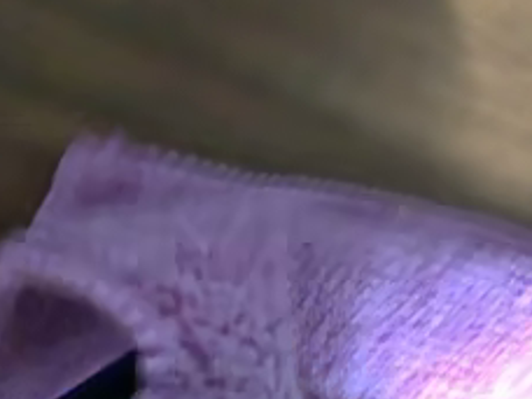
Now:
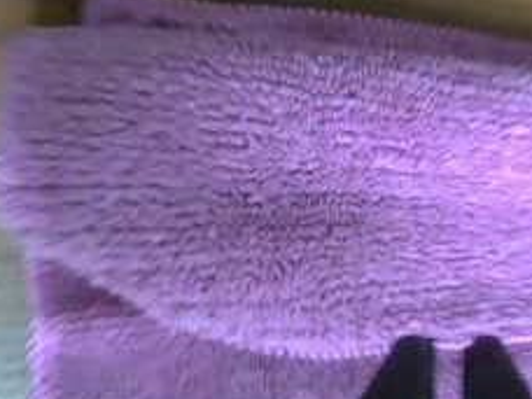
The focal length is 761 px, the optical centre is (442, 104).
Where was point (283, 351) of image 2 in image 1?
out of view
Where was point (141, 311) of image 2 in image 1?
out of view
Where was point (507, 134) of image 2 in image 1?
out of view
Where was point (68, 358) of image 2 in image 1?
out of view
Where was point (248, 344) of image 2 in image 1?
out of view
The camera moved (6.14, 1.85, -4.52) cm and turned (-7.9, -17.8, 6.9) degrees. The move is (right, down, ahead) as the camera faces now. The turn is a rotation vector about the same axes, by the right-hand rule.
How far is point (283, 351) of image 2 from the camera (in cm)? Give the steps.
Match in image 1: out of view, so can't triangulate
Estimated depth ≈ 17.8 cm
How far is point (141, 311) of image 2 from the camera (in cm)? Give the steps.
Match in image 1: out of view, so can't triangulate
Estimated depth ≈ 16.3 cm
